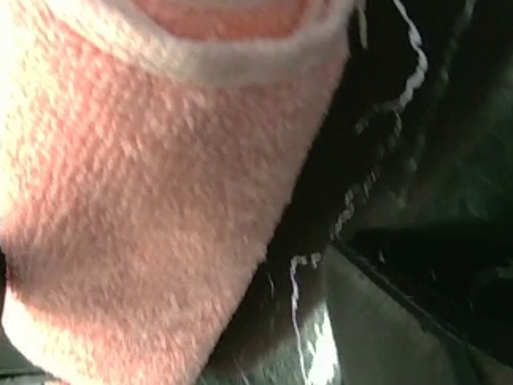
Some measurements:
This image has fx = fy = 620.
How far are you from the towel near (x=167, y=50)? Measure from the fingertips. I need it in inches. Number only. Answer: 2.6
